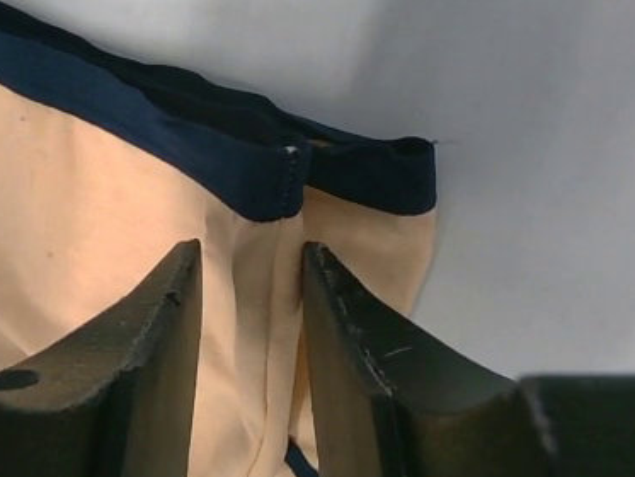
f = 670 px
does the point at (441, 12) sit closer to the lens than the point at (155, 455) does
Return a boolean.
false

What's the distance from my viewpoint to the point at (334, 51)? A rough figure will do.
In camera coordinates, the point at (334, 51) has a depth of 157 mm.

The point at (344, 379) or the point at (620, 133): which one is nearer the camera?
Weighing the point at (344, 379) against the point at (620, 133) for camera distance, the nearer is the point at (344, 379).

How much distance lies between the point at (588, 57) and the point at (344, 379), point to point? A rough figure will do.
The point at (344, 379) lies at a distance from the point at (588, 57) of about 99 mm.

Could you work out the distance between the point at (155, 455) and the point at (222, 298)? A rough figure will do.
The direct distance between the point at (155, 455) and the point at (222, 298) works out to 86 mm.

